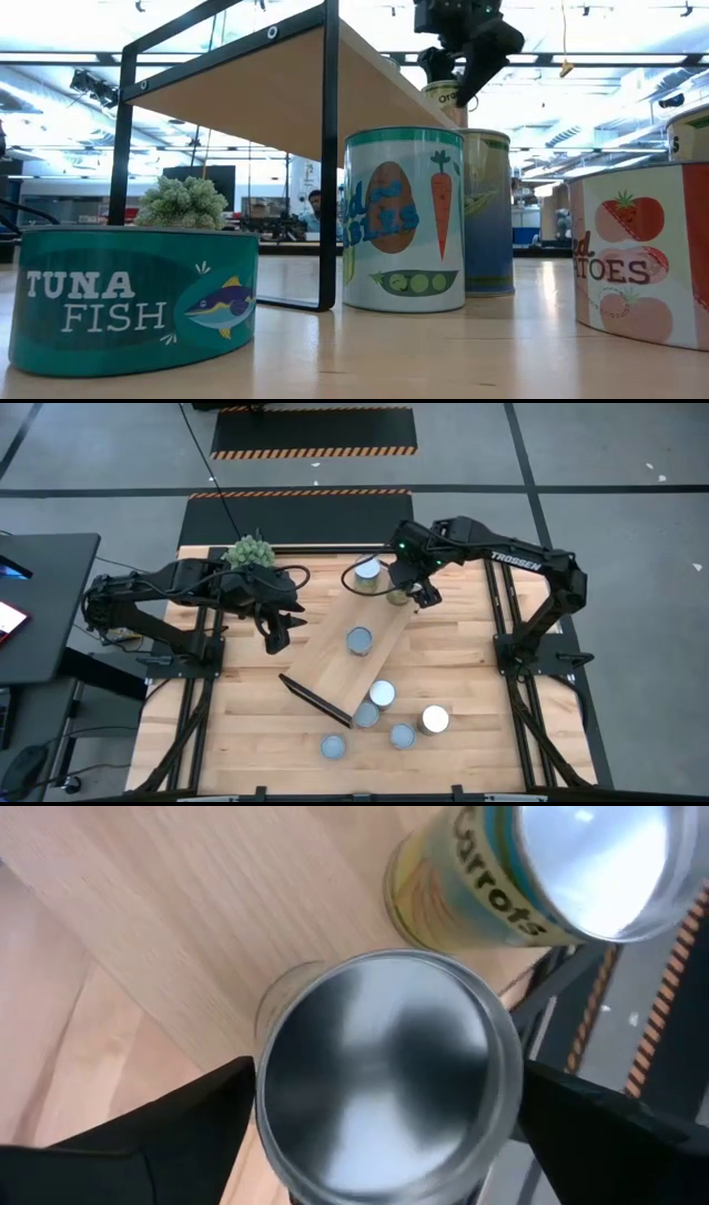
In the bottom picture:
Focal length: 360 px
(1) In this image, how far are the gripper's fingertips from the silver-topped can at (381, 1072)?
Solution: Looks like 0.4 in.
